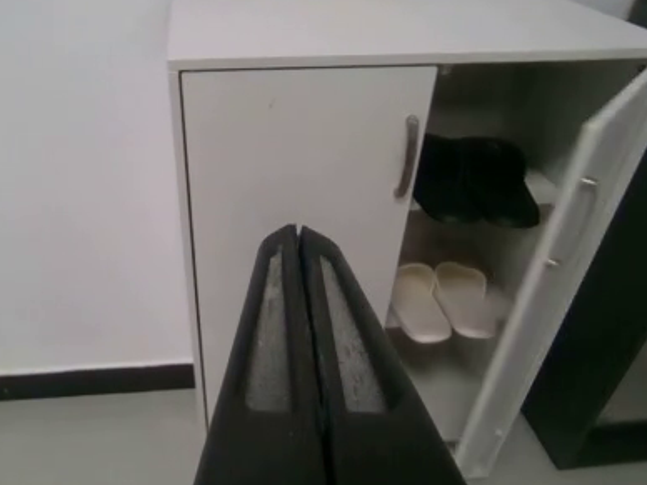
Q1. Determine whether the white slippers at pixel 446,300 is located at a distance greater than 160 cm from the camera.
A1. no

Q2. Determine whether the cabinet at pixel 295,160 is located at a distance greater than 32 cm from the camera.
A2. yes

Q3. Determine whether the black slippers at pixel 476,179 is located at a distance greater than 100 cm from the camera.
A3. no

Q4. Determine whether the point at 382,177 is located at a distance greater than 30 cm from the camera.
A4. yes

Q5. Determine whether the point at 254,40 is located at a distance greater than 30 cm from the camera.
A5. yes

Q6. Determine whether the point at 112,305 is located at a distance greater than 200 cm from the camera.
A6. no

